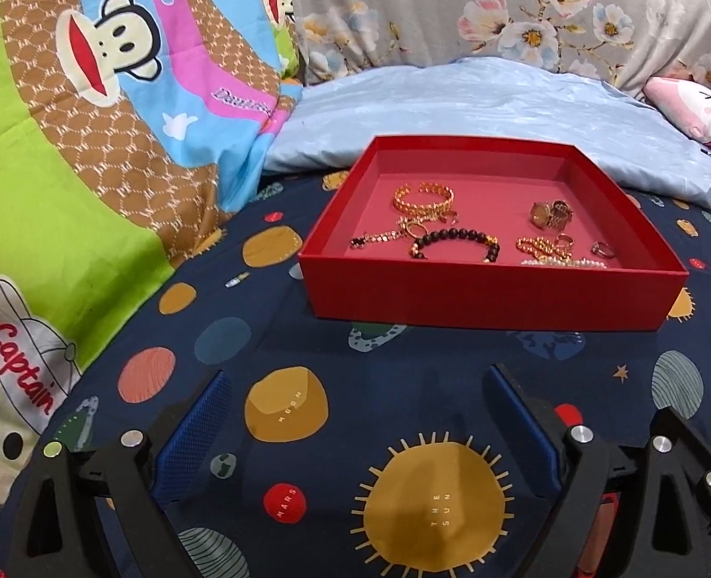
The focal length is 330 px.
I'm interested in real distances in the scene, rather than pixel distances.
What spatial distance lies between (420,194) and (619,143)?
14.99 inches

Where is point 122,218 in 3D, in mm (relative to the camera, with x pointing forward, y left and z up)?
(249, 223, 65)

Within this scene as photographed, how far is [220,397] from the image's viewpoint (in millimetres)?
102

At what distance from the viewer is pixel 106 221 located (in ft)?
0.762

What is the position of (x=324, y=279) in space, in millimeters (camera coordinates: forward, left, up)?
(183, 17, 5)

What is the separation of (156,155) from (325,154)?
0.215 m

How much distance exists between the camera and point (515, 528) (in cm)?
9.8

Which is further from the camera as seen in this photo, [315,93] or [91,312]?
[315,93]

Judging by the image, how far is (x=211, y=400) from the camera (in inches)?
3.76

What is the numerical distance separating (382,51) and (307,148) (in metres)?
0.831

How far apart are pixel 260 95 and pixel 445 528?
2.060 ft

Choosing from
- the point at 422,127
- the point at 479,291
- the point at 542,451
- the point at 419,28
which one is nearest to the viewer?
the point at 542,451

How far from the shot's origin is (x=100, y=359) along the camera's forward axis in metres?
0.198

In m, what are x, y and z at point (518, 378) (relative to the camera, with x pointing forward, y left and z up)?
(0.154, -0.086, -0.048)

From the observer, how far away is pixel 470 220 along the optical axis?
0.904 feet

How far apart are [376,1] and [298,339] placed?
1.113 meters

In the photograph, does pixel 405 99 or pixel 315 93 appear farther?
pixel 315 93

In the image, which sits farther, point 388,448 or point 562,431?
point 388,448

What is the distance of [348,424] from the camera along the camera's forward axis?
15.0 centimetres

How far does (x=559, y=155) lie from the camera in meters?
0.300

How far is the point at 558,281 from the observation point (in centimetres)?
14.5

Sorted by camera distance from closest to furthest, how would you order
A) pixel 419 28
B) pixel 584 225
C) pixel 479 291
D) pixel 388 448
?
pixel 388 448 < pixel 479 291 < pixel 584 225 < pixel 419 28

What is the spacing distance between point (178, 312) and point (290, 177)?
258 mm
